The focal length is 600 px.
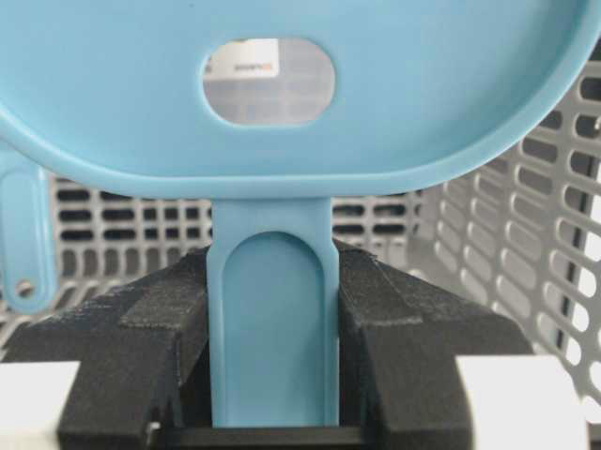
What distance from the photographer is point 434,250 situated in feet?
1.324

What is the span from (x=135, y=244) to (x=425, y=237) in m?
0.202

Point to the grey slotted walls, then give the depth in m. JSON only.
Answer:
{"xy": [506, 245], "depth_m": 0.317}

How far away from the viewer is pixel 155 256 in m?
0.422

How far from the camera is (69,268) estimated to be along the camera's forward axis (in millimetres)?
416

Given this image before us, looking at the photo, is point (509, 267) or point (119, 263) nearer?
point (509, 267)

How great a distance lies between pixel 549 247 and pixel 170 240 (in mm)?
248

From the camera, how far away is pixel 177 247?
421 mm

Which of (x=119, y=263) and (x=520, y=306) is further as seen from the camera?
(x=119, y=263)

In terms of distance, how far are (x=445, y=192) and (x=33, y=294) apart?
0.837 feet

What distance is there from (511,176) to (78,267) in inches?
11.31

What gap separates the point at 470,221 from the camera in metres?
0.356

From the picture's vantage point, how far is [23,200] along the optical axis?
0.305m

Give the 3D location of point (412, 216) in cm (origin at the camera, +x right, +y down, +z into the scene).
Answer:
(8.5, -0.4, 41.3)

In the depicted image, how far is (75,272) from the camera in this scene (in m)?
0.414

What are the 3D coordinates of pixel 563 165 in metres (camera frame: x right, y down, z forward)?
(0.127, -0.026, 0.275)

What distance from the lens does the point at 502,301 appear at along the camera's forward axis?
32.1cm
